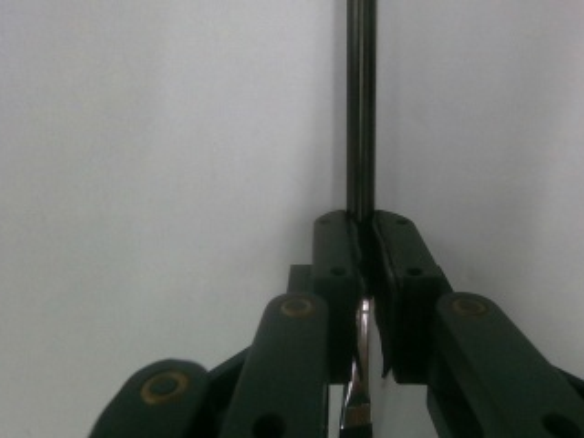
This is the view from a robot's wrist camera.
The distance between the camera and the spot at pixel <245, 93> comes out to 4.1 inches.
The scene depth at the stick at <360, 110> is 3.7 inches.
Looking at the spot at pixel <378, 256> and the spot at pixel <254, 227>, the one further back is the spot at pixel <254, 227>.
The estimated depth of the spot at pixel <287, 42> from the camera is 4.0 inches.
